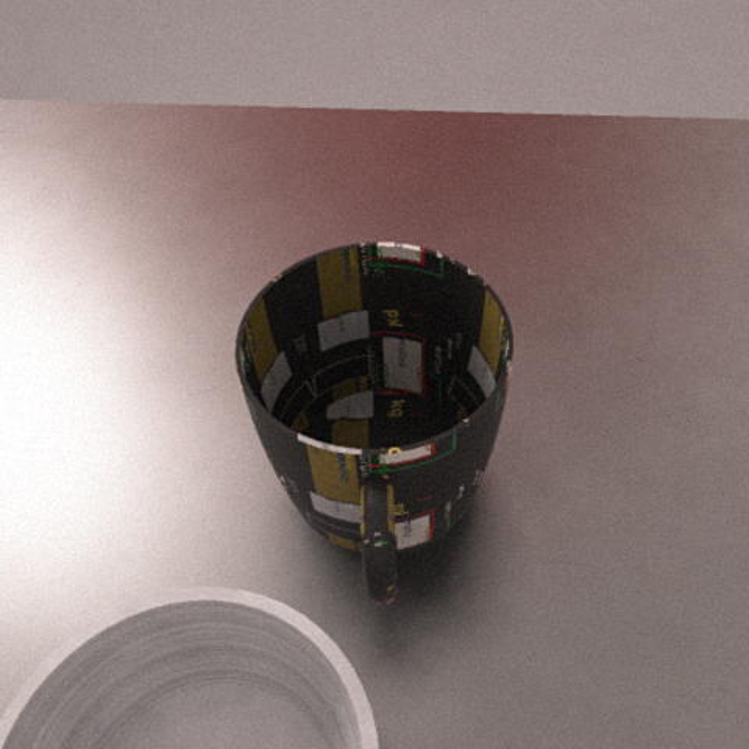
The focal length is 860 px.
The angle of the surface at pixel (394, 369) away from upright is 9 degrees.
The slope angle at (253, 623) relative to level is 79 degrees.
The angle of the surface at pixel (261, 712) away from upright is 90 degrees.
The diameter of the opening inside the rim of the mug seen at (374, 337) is 8.6 cm.
